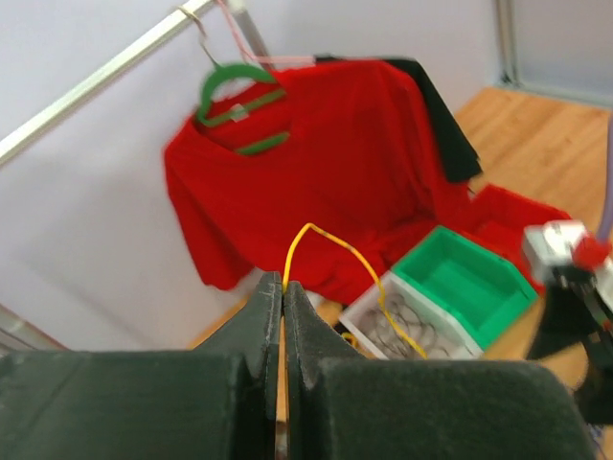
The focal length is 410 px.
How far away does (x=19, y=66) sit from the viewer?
1.768 ft

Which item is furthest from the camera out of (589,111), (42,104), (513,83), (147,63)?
(513,83)

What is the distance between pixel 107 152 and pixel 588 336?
671mm

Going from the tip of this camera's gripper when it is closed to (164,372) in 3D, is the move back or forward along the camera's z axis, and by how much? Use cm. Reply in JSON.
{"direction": "back", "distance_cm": 11.6}

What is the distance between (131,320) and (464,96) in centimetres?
92.5

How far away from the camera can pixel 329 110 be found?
55.6cm

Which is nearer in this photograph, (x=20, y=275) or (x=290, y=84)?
(x=290, y=84)

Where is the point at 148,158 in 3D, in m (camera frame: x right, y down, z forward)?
(-0.266, -0.120, 0.684)

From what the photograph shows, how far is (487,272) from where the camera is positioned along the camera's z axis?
68.7cm

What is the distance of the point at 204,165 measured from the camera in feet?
2.171

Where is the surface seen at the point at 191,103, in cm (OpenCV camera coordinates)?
(-19.3, -21.1, 68.1)

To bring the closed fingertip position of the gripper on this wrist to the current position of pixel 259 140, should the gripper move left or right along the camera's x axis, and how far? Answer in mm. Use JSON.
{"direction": "left", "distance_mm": 63}

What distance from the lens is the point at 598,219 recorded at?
70.9 cm

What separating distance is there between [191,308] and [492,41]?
3.068 ft

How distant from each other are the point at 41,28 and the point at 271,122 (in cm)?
33.3

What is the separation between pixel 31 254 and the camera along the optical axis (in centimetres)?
64.6

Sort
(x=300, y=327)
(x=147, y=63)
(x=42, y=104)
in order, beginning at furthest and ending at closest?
(x=147, y=63) > (x=42, y=104) > (x=300, y=327)

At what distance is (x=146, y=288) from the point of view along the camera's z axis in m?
0.787

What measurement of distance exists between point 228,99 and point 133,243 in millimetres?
330

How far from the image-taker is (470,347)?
2.002ft

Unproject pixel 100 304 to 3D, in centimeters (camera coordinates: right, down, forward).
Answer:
(-38.7, 13.9, 75.0)

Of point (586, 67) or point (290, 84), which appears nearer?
point (290, 84)

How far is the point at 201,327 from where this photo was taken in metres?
0.905

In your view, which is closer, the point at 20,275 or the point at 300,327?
the point at 300,327

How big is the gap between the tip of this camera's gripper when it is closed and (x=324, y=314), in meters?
0.672

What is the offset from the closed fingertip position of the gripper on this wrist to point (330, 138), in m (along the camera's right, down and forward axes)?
(0.042, -0.149, 0.441)

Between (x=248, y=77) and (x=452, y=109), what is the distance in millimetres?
664
